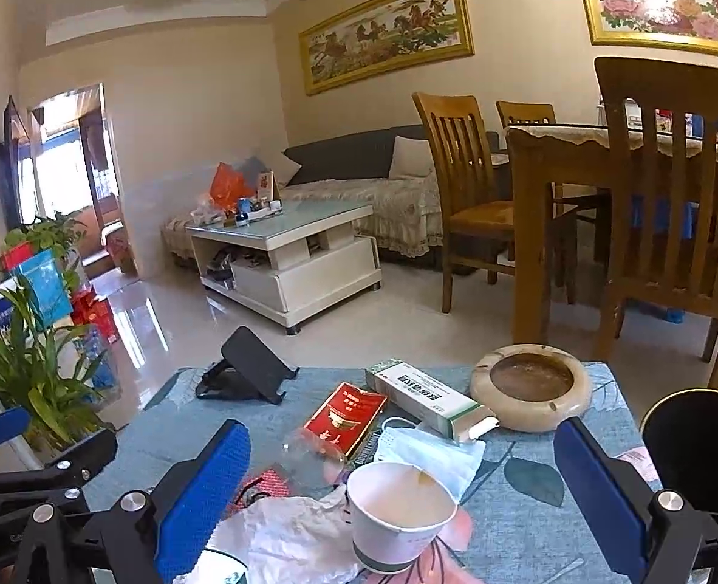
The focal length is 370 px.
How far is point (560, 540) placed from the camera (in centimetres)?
21.5

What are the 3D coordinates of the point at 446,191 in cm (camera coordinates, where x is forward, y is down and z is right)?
(138.8, -39.3, 33.2)

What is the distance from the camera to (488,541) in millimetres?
235

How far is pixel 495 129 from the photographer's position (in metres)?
2.291

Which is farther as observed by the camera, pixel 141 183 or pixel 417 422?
pixel 141 183

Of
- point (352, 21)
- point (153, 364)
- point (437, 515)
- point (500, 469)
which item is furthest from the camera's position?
point (352, 21)

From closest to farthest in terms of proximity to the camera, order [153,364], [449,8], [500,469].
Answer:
1. [500,469]
2. [153,364]
3. [449,8]

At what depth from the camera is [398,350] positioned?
1.382 metres

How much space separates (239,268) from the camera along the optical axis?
5.992 feet

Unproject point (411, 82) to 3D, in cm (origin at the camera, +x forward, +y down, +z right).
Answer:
(261.2, -167.5, 37.3)

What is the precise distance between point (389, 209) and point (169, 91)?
264.8 cm

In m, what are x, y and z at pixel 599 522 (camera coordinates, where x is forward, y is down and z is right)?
(0.067, 0.059, 0.060)

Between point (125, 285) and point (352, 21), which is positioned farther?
point (125, 285)

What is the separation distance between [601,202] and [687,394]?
1.639 meters

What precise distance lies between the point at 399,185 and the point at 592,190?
119.1cm

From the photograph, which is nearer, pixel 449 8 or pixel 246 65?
pixel 449 8

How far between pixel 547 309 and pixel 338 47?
10.177 ft

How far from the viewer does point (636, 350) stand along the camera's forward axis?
105.9 centimetres

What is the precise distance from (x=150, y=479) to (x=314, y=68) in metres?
3.796

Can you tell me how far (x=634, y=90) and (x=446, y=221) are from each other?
0.938m

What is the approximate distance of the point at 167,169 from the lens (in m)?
3.084

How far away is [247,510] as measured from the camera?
10.96 inches

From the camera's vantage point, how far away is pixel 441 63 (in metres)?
2.370
